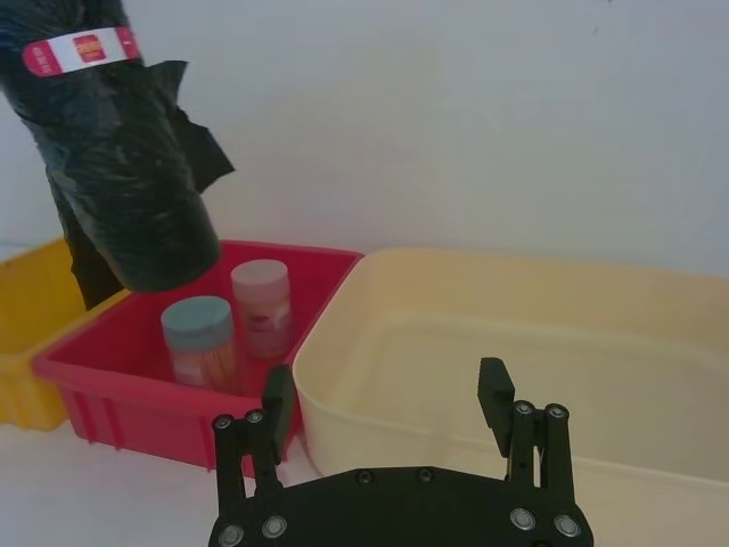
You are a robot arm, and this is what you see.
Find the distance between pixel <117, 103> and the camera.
Roughly 5.7 in.
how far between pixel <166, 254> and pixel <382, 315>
~12.2 in
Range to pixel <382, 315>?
Roughly 18.0 in from the viewpoint.
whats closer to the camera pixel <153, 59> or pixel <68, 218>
Pixel <68, 218> is the nearer one.
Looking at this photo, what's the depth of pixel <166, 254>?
Roughly 6.6 in from the viewpoint.
